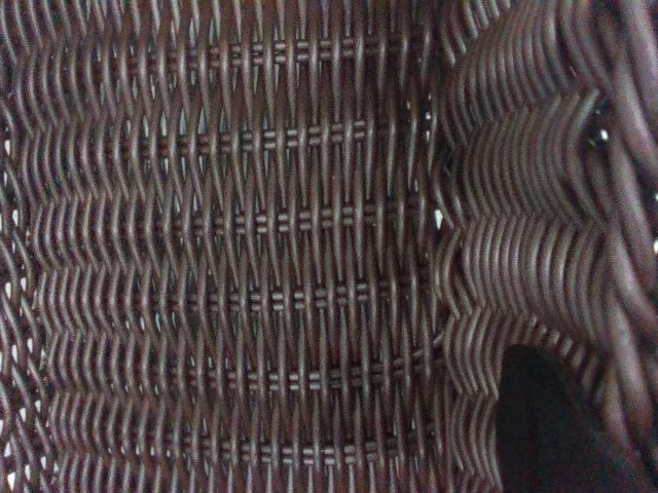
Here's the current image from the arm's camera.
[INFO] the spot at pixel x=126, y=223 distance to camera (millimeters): 213
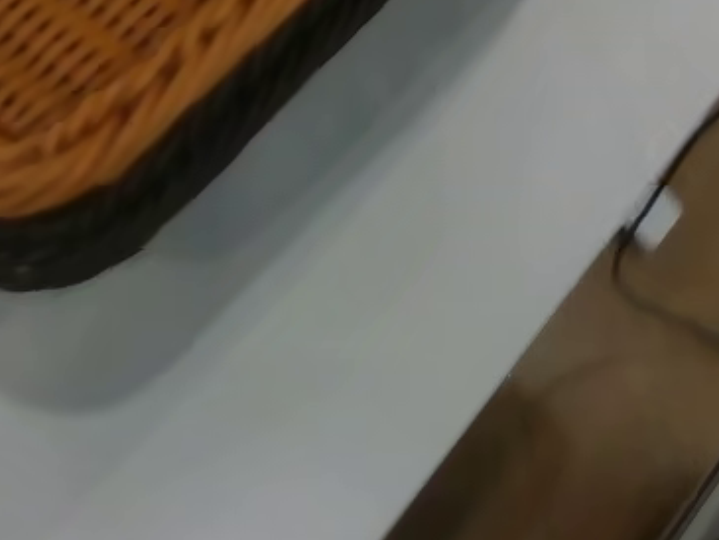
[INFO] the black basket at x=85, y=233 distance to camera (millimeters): 282
